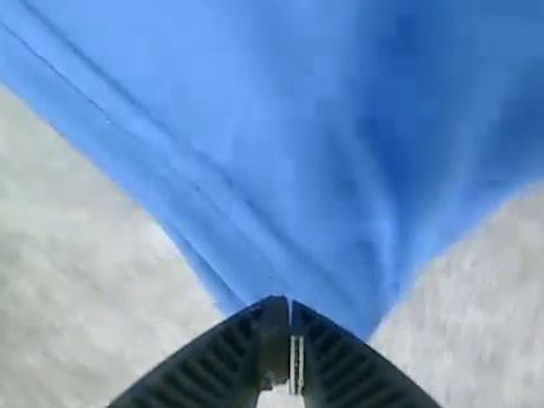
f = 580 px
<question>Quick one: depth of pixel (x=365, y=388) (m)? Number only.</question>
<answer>0.100</answer>
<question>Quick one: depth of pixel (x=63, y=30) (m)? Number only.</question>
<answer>0.158</answer>
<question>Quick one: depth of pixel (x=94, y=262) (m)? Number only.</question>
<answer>0.186</answer>
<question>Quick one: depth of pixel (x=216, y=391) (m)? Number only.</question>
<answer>0.101</answer>
